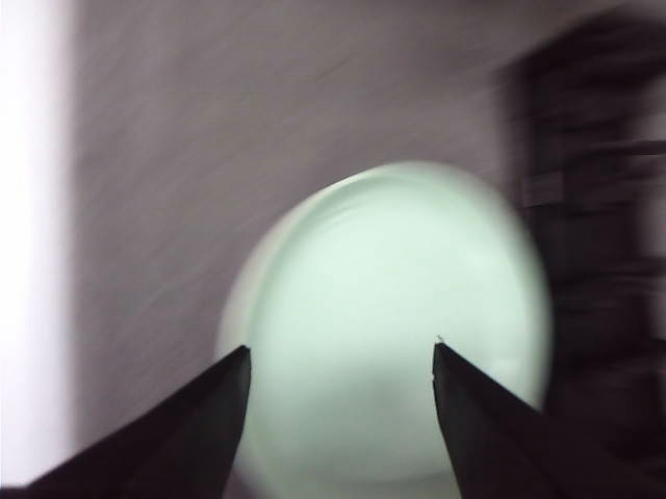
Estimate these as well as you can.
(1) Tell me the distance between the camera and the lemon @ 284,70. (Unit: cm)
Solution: Not visible
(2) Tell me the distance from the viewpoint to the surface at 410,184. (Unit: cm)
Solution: Around 28.6 centimeters
